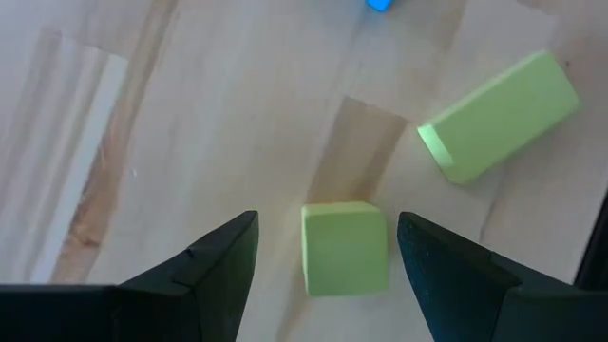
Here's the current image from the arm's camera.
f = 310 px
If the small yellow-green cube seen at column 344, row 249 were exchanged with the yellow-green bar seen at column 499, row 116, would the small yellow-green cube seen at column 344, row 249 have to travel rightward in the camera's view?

yes

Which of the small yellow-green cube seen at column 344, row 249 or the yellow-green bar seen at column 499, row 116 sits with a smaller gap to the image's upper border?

the yellow-green bar

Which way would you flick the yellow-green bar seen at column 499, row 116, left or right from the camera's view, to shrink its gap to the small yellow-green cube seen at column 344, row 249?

left

